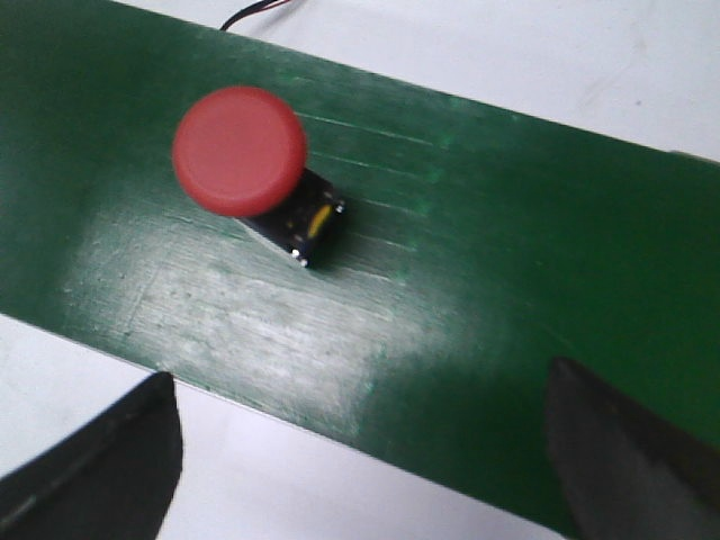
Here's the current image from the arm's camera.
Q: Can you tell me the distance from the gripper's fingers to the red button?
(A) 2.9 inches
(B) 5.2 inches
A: A
